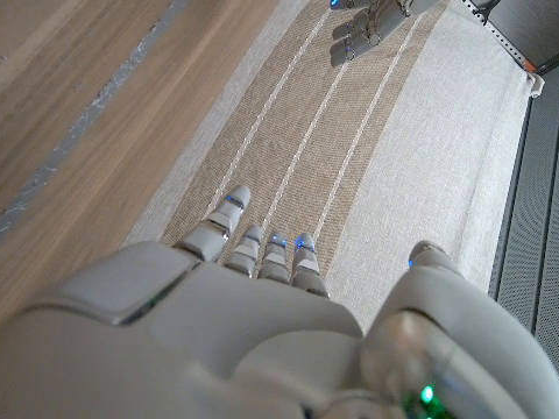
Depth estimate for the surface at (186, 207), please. 491 millimetres.
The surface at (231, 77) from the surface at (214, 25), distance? Estimated: 173 millimetres.
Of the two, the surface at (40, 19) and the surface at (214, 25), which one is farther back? That would be the surface at (214, 25).
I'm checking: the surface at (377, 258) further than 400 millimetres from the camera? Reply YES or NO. YES.
